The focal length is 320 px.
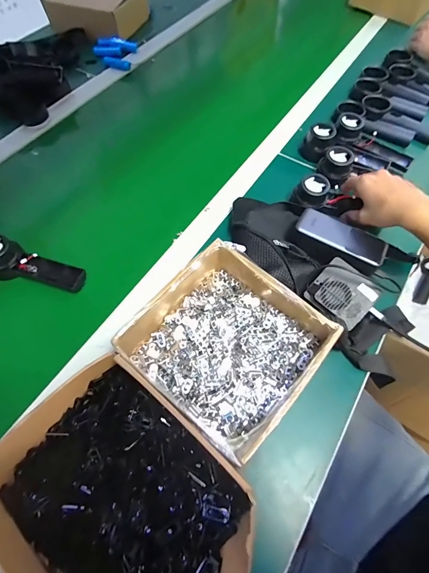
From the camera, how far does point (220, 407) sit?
0.376 metres

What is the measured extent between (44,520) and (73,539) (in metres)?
0.039

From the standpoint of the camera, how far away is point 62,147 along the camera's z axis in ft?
3.715

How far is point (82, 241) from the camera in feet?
4.108

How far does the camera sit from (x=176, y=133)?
4.122 feet

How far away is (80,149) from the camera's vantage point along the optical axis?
115.2cm

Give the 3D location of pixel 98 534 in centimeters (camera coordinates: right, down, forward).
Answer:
(-11.6, 24.8, 31.5)

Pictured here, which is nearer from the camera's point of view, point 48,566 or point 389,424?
point 48,566

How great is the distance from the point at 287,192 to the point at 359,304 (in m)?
0.248

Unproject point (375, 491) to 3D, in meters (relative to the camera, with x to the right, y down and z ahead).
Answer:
(0.248, 0.316, 0.486)

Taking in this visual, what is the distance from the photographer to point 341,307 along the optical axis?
16.11 inches

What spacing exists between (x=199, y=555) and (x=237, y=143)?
1.391m

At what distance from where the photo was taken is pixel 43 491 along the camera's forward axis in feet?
1.094

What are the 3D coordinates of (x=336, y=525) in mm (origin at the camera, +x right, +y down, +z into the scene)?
(181, 356, 471)

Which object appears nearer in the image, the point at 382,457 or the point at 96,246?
the point at 382,457

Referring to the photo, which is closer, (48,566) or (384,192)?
(48,566)

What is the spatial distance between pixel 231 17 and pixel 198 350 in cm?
123.3

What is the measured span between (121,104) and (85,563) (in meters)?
1.254

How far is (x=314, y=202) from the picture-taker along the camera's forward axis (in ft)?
1.723

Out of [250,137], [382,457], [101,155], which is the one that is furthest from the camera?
[250,137]

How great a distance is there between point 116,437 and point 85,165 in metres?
1.104

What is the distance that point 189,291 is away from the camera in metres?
0.452

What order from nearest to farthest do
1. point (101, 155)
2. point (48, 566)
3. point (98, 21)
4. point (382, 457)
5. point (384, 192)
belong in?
point (48, 566), point (384, 192), point (382, 457), point (98, 21), point (101, 155)
